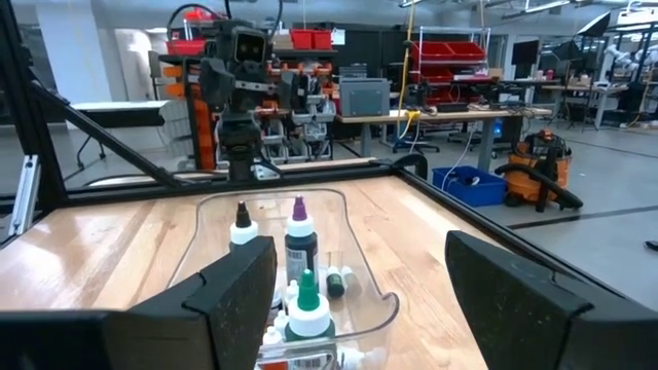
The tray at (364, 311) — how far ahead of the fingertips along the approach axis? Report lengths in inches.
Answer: 7.5 inches.
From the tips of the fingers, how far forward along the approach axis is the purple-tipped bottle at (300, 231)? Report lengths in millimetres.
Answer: 155 millimetres.
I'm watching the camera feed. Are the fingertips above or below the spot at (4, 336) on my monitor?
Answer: Above.
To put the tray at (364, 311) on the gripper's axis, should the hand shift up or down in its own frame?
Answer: Down.
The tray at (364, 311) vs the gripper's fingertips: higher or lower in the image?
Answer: Lower.
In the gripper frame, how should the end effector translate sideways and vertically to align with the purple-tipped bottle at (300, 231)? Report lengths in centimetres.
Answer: Left by 3.6 centimetres, down by 7.9 centimetres.
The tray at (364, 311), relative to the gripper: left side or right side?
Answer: Right.
